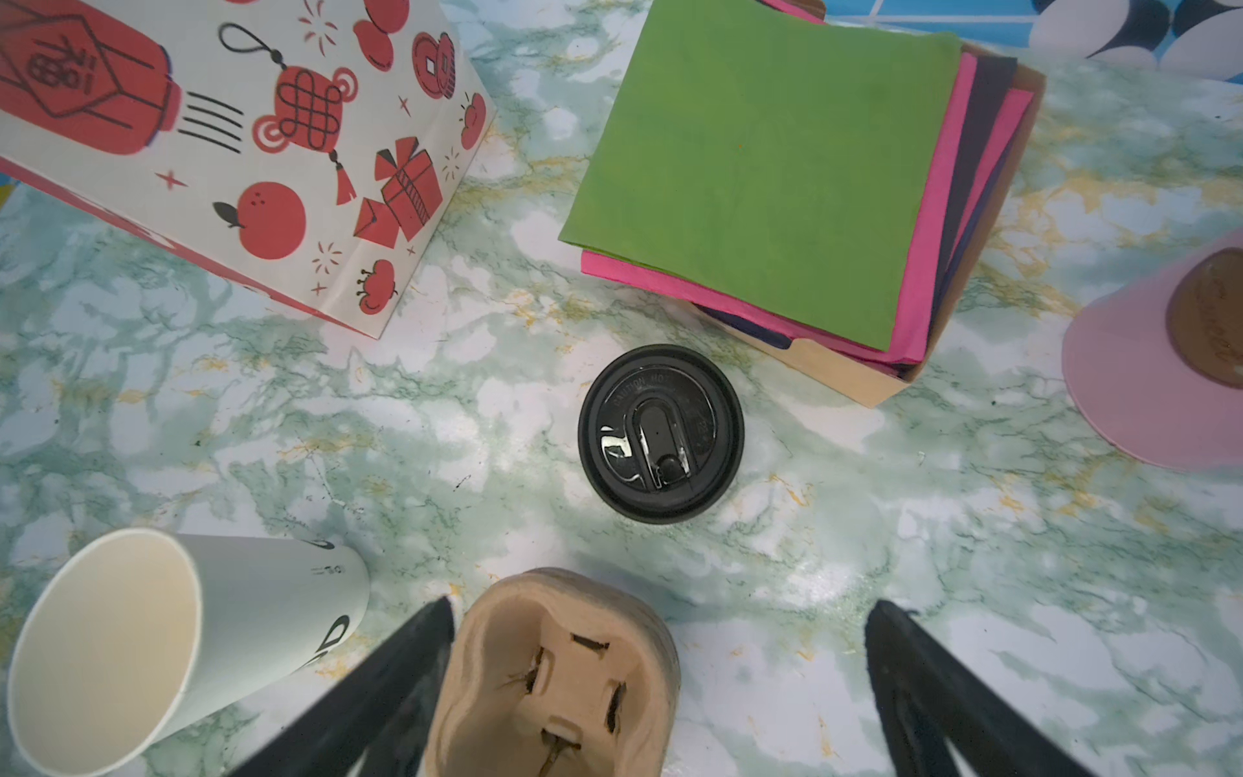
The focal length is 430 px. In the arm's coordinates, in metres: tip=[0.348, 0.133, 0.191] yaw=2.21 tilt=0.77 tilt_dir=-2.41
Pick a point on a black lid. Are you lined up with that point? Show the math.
Black lid: pixel (662, 411)
Going straight down, the gripper lands at: (676, 556)
Offset right in the picture ≈ -0.004 m
Offset up in the picture ≈ 0.070 m
Picture right, in the arm's axes = (cos(yaw), sin(yaw)) = (cos(2.21), sin(2.21)) = (-0.597, 0.803)
Picture up, in the arm's axes = (-sin(yaw), cos(yaw)) = (-0.803, -0.597)
Move = offset right × picture right + offset up × picture up = -0.004 × (-0.597, 0.803) + 0.070 × (-0.803, -0.597) = (-0.054, -0.045) m
Goal = tip + move = (0.348, 0.133) + (-0.054, -0.045) = (0.294, 0.088) m
Length of the move = √((-0.054)² + (-0.045)²) = 0.070 m
Lined up (within 0.02 m)? 0.070 ≥ 0.02, so no
